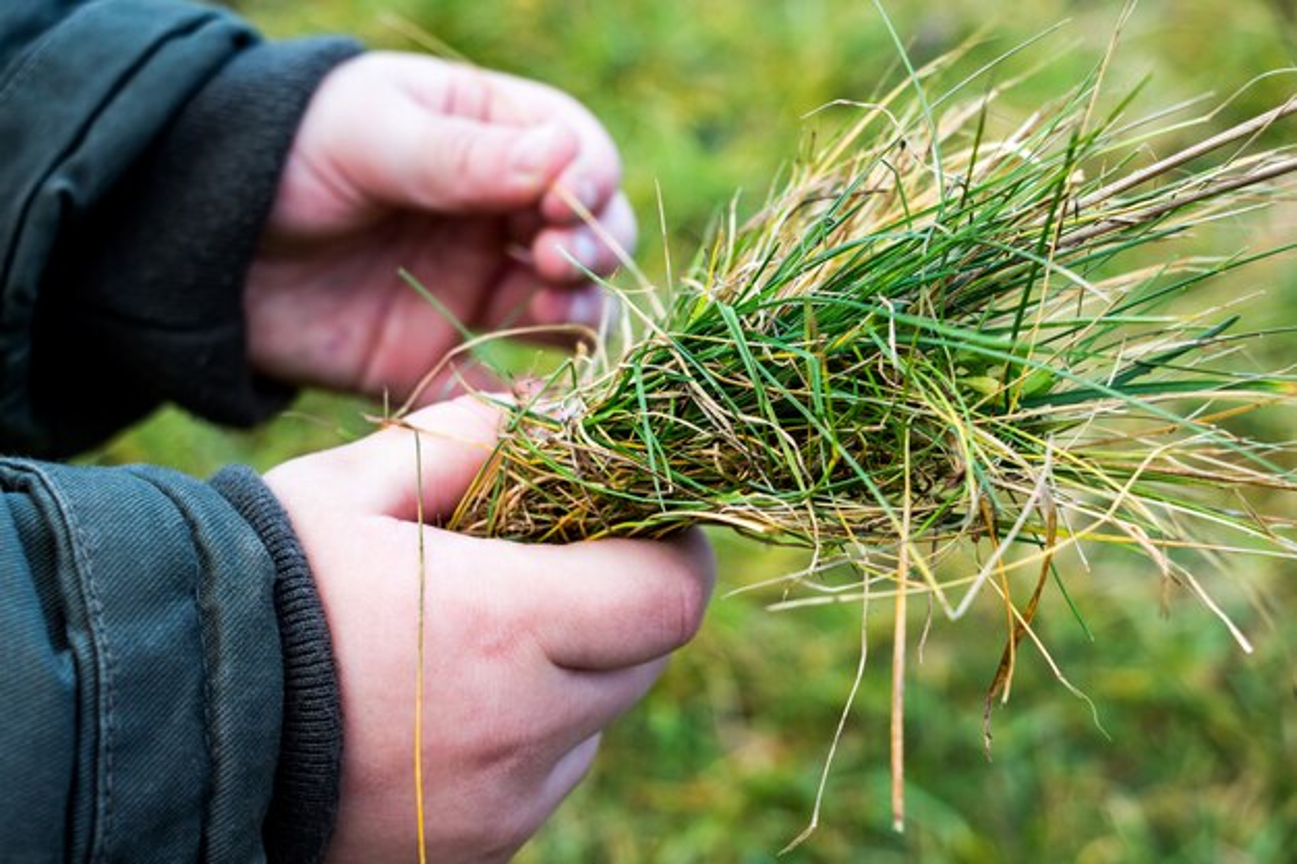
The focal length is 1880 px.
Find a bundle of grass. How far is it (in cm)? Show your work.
Position in the image: (935, 361)
Edges: (463, 504), (1258, 255)
Span in the image = √((1258 - 463)² + (504 - 255)²) = 833 px
Real span ≈ 16.0 cm
Depth = focal length · real span / span in the image = 1880 · 16.0 / 833 = 36.1 cm
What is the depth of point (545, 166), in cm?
51.0
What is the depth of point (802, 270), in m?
0.368
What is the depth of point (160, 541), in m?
0.359
